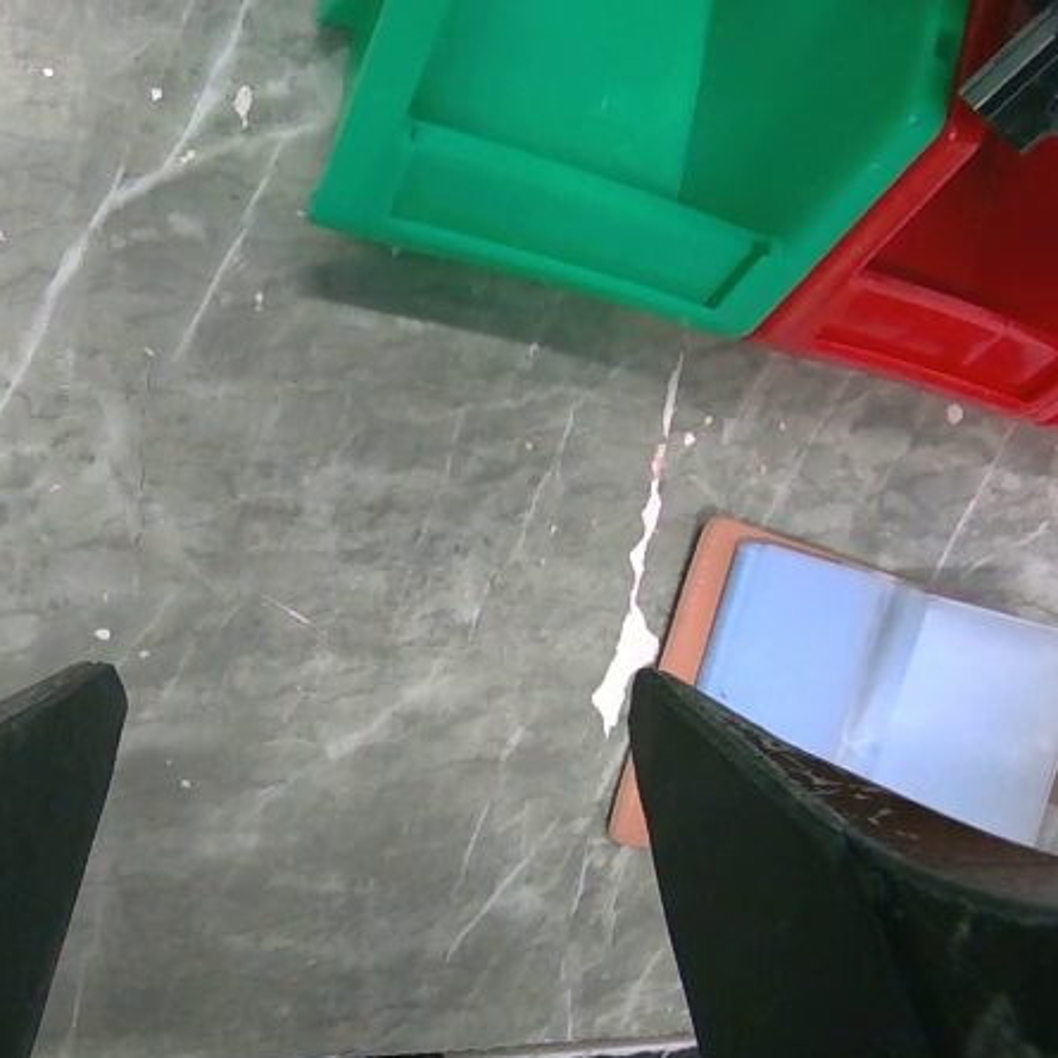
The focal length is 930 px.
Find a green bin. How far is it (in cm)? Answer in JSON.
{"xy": [666, 155], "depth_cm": 25.8}
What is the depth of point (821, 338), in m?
0.249
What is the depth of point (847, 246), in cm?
22.0
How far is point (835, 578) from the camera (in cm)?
29.5
